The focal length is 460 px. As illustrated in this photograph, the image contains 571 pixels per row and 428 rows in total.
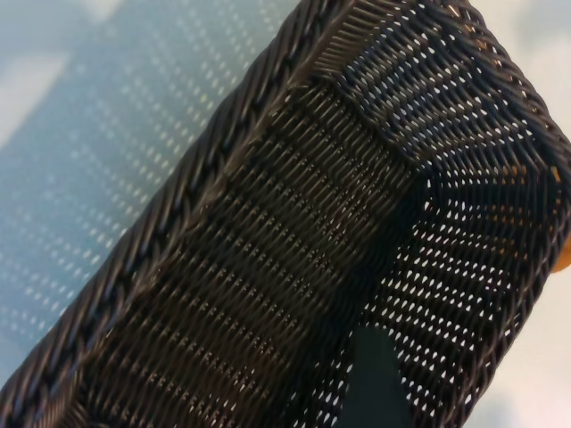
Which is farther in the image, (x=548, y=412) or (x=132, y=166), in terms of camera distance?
(x=548, y=412)

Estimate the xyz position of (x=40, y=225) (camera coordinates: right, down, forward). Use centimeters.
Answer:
(-9.1, 0.8, 16.9)

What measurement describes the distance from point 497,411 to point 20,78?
1.121 feet

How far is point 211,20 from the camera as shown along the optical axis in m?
0.193

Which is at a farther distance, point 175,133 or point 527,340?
point 527,340

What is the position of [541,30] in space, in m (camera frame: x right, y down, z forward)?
(0.153, -0.105, 0.285)

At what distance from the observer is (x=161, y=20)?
0.601 feet

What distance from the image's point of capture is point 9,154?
160mm

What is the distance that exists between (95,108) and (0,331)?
3.50 inches

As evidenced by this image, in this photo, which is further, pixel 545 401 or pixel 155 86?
pixel 545 401

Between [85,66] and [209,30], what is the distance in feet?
0.168

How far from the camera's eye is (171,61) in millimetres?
188

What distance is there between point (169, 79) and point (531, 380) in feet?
1.055

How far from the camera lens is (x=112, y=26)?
0.176 m

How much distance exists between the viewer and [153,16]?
18.2 centimetres

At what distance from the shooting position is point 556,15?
0.290 meters

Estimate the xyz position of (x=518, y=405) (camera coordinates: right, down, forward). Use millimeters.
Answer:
(163, 145, 332)

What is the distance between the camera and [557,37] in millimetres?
293

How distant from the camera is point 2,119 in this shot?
0.522 feet

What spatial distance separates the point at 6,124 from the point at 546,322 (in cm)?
35.1
